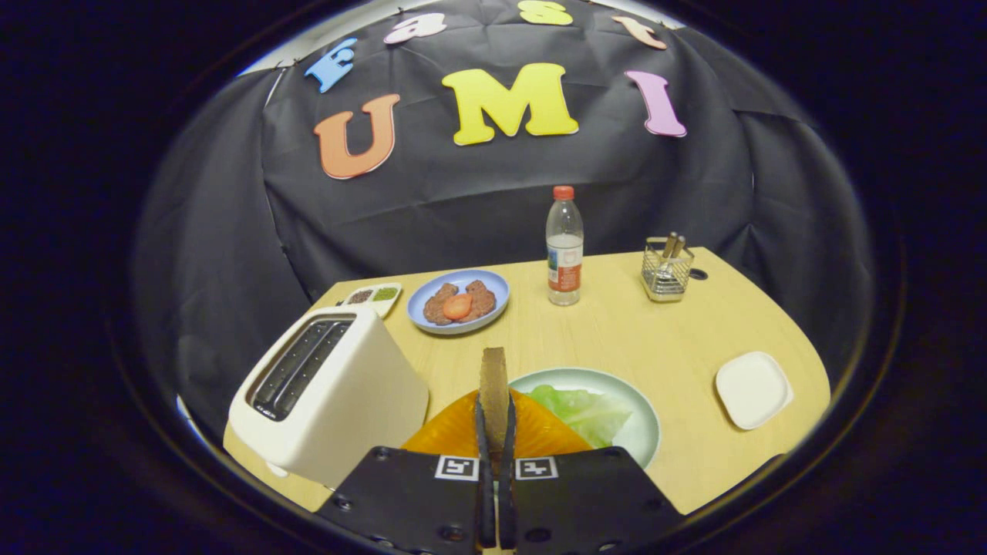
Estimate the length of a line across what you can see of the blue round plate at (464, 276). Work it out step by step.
Actual size ≈ 20.9 cm
Edge pixels: (410, 318), (508, 286)
Size in the image = sqrt((508 - 410)^2 + (318 - 286)^2) = 103 px
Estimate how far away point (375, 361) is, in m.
0.193
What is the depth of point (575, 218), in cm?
38.2
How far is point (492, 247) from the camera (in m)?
0.755
